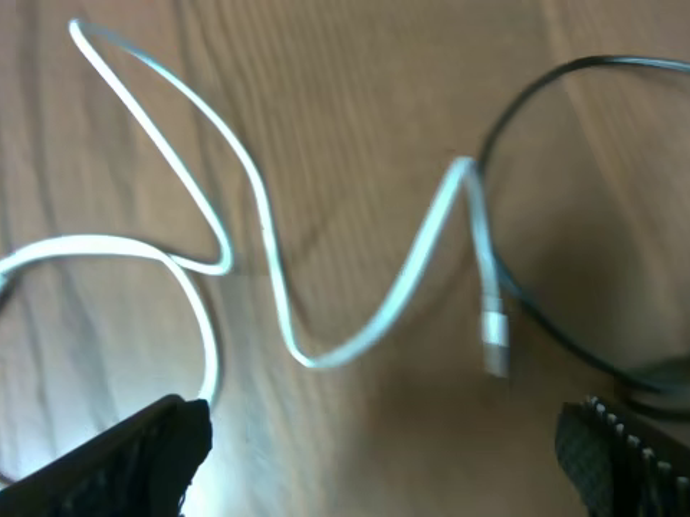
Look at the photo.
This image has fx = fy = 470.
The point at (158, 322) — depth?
About 7.9 inches from the camera.
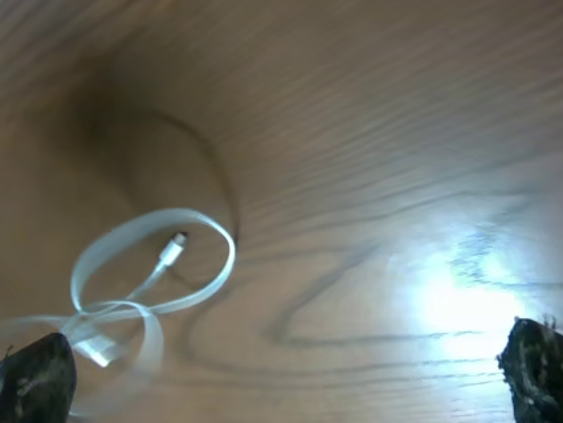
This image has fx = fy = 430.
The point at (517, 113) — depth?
About 7.7 inches from the camera.
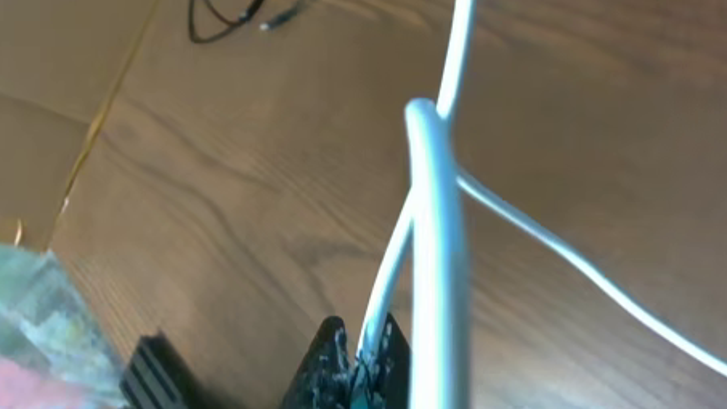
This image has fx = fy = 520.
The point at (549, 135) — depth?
About 13.5 inches from the camera.
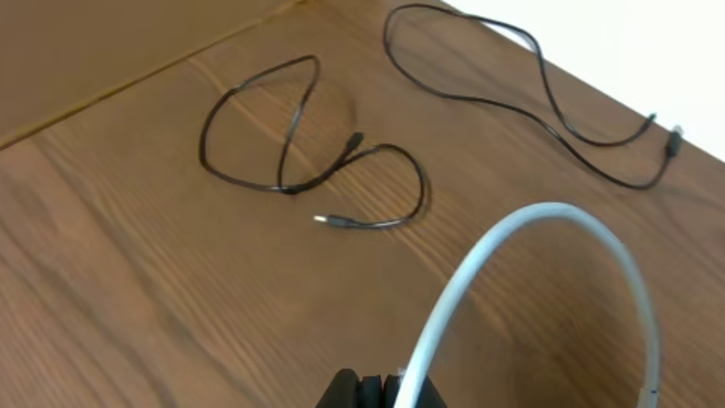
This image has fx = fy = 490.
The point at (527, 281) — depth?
About 17.6 inches from the camera.
